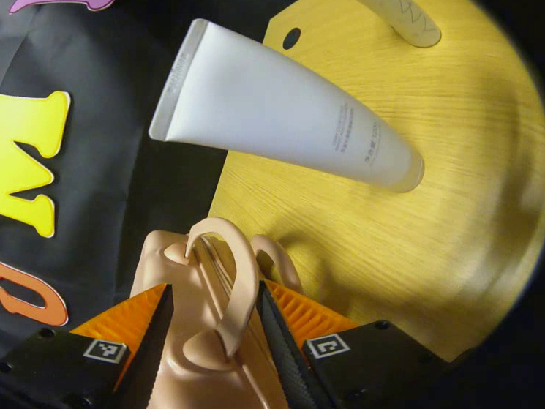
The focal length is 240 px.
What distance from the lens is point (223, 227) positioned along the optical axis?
0.531 feet

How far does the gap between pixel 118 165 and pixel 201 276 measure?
1.073ft

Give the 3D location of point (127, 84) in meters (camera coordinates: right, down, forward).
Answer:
(-0.253, -0.252, 0.314)

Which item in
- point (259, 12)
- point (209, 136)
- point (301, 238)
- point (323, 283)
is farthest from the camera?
point (259, 12)

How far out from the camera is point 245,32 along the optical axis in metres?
0.423

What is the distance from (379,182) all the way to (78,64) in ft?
1.688

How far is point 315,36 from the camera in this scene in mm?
255

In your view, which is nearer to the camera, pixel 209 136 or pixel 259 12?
pixel 209 136

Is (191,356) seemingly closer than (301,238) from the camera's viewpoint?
Yes

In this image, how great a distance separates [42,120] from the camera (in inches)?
10.02

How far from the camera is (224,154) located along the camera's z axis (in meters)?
0.467

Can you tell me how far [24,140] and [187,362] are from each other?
20.58 inches

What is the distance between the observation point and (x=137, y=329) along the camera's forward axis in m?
0.075

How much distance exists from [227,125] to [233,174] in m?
0.352

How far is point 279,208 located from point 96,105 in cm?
38.5

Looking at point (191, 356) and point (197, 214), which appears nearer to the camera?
point (191, 356)

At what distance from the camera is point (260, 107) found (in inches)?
3.13

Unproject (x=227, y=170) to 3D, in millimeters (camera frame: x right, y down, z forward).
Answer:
(-89, -76, 453)

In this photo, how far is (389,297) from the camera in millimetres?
144

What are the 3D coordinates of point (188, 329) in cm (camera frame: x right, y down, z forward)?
(-4.9, 9.7, 12.8)

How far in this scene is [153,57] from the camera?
0.315 metres

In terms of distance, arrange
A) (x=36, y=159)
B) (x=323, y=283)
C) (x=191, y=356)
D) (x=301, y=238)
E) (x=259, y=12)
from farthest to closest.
1. (x=259, y=12)
2. (x=36, y=159)
3. (x=301, y=238)
4. (x=323, y=283)
5. (x=191, y=356)

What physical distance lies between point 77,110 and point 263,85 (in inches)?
17.07
